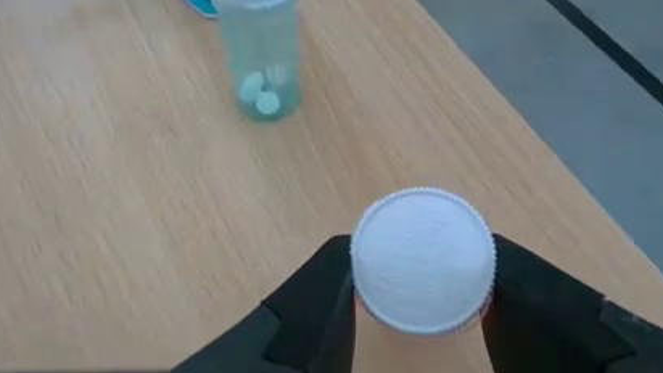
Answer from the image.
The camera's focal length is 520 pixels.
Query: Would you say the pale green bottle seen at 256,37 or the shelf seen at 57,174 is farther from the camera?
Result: the shelf
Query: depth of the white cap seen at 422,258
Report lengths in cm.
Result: 9.1 centimeters
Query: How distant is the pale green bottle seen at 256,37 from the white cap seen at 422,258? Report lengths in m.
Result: 0.091 meters
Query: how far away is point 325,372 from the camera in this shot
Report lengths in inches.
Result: 2.8 inches
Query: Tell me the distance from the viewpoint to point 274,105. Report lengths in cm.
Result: 18.3 centimeters
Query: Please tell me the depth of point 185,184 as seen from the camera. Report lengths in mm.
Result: 176 millimeters
